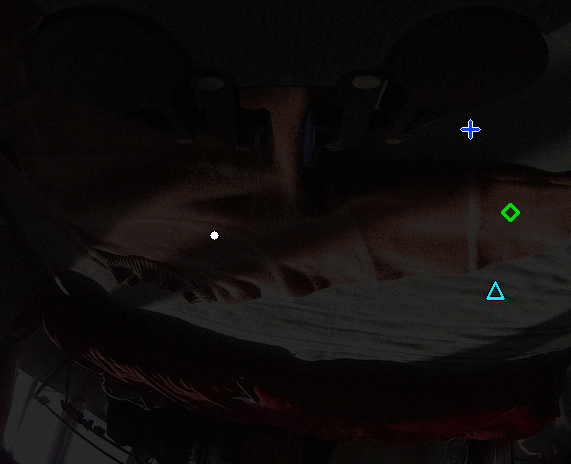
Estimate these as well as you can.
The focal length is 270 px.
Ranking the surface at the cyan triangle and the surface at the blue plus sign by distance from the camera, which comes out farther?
The surface at the cyan triangle.
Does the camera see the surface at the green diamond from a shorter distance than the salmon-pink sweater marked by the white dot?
Yes.
